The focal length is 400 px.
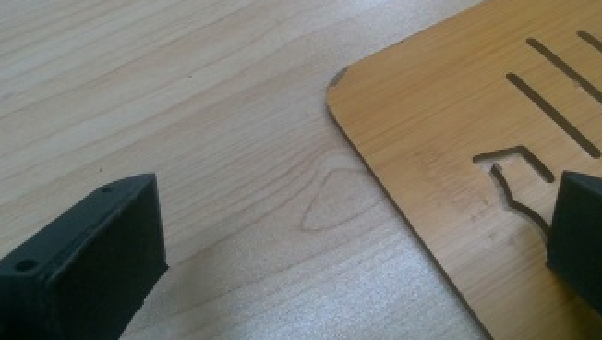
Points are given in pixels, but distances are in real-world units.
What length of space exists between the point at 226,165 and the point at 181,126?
22mm

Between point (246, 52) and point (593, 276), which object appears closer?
point (593, 276)

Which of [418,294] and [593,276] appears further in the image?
[418,294]

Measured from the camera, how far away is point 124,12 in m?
0.160

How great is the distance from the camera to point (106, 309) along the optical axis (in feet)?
0.222

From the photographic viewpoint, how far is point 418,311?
95 mm

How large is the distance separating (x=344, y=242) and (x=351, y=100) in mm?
45

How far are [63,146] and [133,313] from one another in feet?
0.261

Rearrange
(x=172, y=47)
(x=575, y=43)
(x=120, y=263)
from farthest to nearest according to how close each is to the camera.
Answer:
1. (x=172, y=47)
2. (x=575, y=43)
3. (x=120, y=263)

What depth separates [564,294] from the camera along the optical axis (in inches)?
3.53

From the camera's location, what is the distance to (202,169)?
0.121m

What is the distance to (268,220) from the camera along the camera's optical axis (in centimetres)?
11.0

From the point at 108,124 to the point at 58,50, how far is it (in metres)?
0.047

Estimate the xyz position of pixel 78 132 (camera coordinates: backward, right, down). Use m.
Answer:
(-0.133, -0.073, -0.013)

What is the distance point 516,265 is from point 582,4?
3.79 inches

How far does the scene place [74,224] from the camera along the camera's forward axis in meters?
0.066

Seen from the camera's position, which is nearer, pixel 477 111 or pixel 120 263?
pixel 120 263

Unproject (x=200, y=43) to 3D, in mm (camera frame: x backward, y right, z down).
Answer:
(-147, -37, -46)

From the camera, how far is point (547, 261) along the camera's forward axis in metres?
0.093

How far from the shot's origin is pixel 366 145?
11.5 cm

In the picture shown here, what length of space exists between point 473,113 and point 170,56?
0.105 meters

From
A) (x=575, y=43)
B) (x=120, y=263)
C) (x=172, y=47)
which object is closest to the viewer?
(x=120, y=263)

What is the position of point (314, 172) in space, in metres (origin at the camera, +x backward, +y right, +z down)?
(-0.116, 0.004, 0.001)
